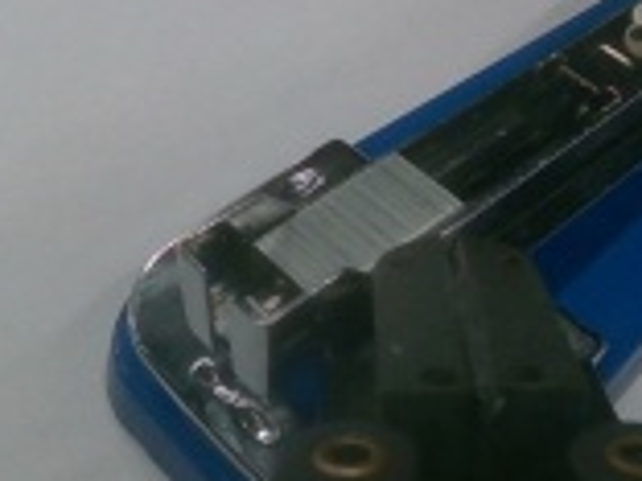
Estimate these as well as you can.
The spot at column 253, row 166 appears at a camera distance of 6.2 inches.
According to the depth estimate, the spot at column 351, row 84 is 6.8 inches from the camera.
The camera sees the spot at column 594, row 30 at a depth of 5.2 inches.
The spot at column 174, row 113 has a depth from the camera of 6.5 inches.
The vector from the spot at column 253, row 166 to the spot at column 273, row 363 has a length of 3.2 inches.
